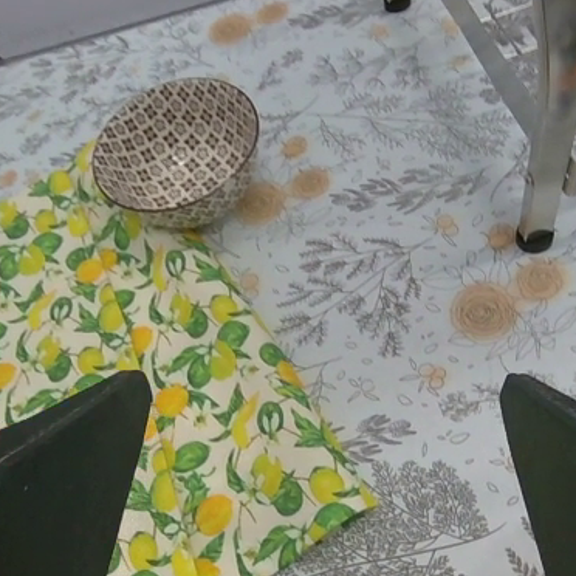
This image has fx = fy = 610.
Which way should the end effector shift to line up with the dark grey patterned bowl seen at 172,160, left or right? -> left
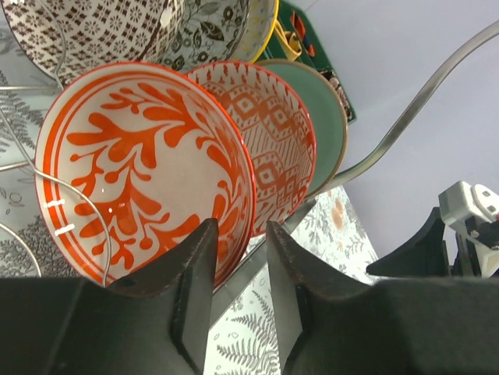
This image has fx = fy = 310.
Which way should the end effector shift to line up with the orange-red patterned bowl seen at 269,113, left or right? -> right
